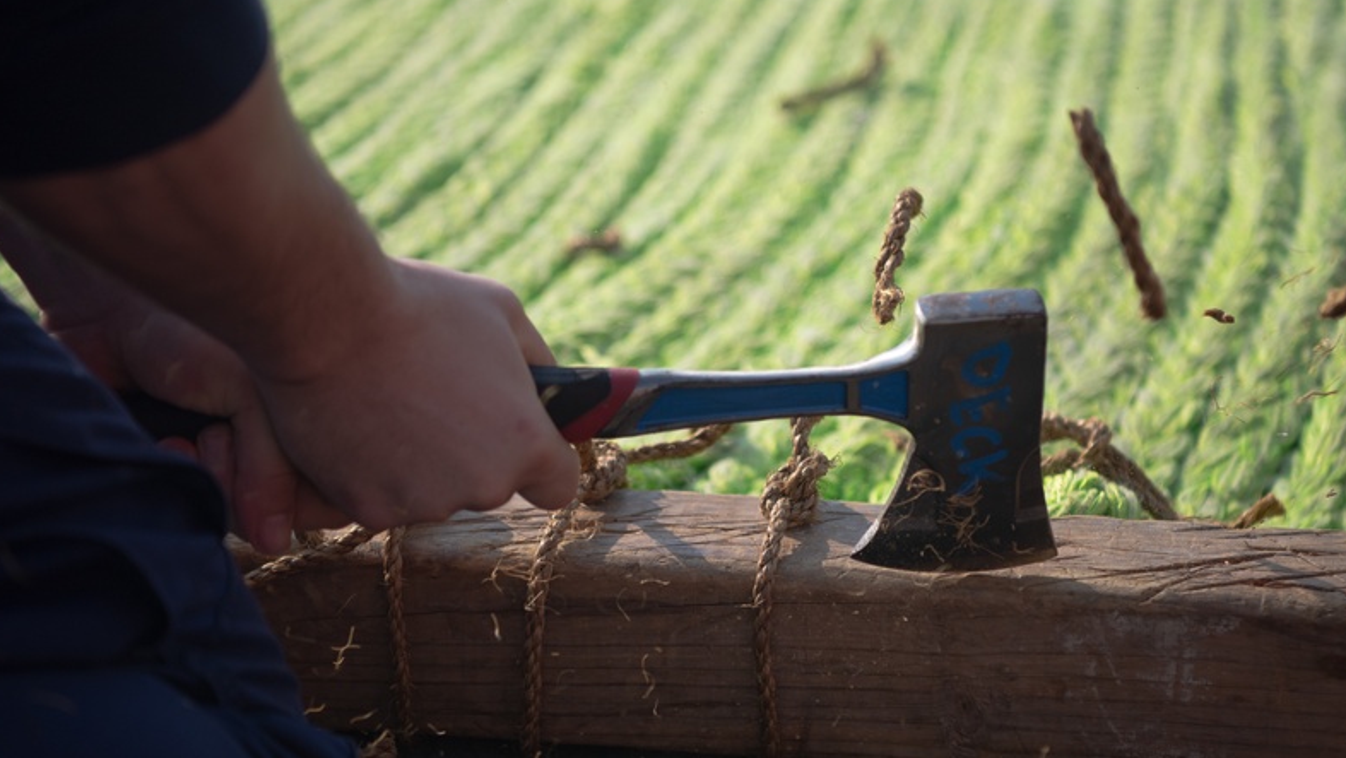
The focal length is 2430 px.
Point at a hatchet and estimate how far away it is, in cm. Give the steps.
Pixel: (902, 385)
Edge pixels: (129, 399), (1039, 433)
Size in the image = sqrt((1039 - 129)^2 + (433 - 399)^2) = 911 px
Real size: about 37.0 cm
Distance = focal length * real size / size in the image = 2430 * 37.0 / 911 = 98.7 cm
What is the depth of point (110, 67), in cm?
75.3
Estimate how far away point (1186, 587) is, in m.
1.004
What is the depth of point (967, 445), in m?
0.992
